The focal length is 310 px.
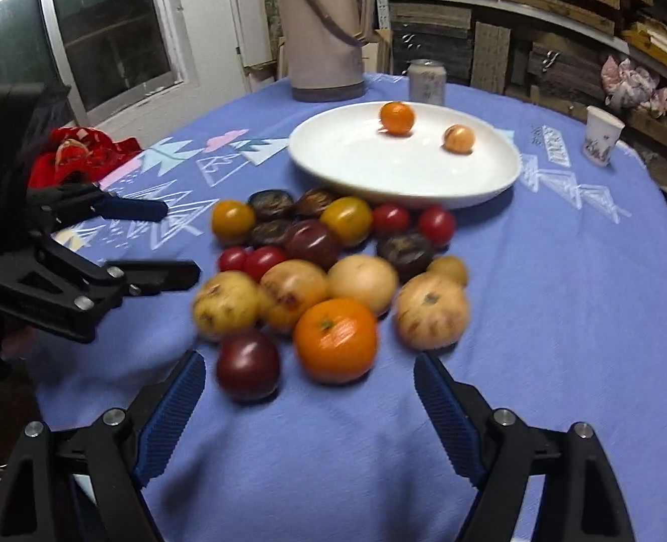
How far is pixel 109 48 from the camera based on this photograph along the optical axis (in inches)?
33.74

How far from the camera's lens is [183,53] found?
3.617 ft

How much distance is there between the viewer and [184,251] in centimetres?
25.6

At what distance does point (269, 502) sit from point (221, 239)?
0.20 meters

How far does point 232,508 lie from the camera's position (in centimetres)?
11.5

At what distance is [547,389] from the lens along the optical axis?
147 millimetres

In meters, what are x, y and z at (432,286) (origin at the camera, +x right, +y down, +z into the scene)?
(0.058, 0.009, 0.175)

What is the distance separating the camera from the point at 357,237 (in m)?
0.23

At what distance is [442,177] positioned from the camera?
298 millimetres

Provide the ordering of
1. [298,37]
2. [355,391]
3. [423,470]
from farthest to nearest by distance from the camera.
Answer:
1. [298,37]
2. [355,391]
3. [423,470]

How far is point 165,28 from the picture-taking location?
967mm

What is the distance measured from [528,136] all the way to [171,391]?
0.56 meters

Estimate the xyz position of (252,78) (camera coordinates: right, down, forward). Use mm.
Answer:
(-431, -1078, 1439)

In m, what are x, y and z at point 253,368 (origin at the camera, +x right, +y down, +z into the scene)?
(-0.039, 0.048, 0.144)

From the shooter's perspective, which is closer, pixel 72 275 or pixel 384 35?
pixel 72 275

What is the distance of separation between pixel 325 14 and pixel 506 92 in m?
1.15

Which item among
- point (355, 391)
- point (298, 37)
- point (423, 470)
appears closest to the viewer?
point (423, 470)

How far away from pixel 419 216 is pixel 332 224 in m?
0.08

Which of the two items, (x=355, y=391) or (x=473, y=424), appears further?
(x=355, y=391)

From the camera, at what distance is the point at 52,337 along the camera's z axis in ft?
0.62

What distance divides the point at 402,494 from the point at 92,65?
1.67 metres

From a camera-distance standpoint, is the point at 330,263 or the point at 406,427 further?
the point at 330,263

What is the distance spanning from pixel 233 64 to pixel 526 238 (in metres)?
1.65
